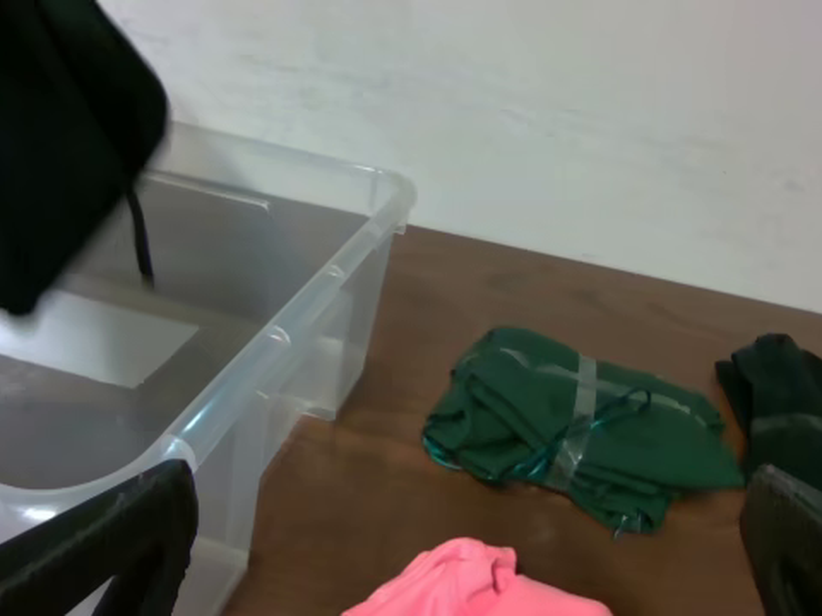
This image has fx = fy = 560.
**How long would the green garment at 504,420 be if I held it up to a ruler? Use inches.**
I'd say 6.4 inches.

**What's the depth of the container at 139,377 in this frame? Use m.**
0.333 metres, roughly.

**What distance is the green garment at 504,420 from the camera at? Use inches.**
I'd say 12.4 inches.

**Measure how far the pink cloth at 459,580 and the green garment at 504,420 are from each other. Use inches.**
Around 3.9 inches.

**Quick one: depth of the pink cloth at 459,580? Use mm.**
232 millimetres, roughly.

